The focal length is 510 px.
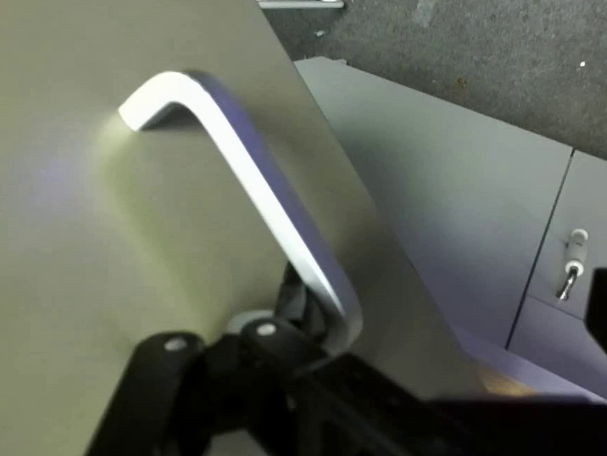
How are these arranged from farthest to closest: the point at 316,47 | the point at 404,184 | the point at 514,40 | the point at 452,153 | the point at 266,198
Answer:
1. the point at 316,47
2. the point at 514,40
3. the point at 452,153
4. the point at 404,184
5. the point at 266,198

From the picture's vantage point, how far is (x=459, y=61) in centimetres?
120.6

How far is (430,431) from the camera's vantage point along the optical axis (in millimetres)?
75

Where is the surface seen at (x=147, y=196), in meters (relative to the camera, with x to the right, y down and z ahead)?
(-0.049, -0.010, 0.166)

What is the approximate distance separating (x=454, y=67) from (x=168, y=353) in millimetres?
1250

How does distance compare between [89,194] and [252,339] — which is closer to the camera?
[252,339]

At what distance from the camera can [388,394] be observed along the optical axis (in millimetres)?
87

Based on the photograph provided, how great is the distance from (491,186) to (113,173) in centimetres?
71.3

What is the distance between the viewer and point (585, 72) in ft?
3.505

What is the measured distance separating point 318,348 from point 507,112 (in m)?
1.217

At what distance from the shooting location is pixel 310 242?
0.480ft

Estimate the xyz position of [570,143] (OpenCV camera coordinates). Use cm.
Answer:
(61.4, -19.3, 113.2)

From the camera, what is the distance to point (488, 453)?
7.1cm

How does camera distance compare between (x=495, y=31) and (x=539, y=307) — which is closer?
(x=539, y=307)

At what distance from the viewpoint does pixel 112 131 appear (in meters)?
0.166

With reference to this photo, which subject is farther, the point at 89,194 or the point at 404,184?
the point at 404,184

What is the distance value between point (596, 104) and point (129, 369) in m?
1.223

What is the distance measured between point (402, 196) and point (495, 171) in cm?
24.1

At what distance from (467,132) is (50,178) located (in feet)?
3.057

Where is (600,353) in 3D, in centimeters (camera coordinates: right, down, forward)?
(28.0, 11.8, 46.0)

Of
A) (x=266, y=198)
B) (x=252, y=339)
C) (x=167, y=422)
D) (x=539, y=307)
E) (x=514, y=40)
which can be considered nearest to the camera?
(x=167, y=422)

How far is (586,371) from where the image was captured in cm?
44.0

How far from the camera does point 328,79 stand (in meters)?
1.098
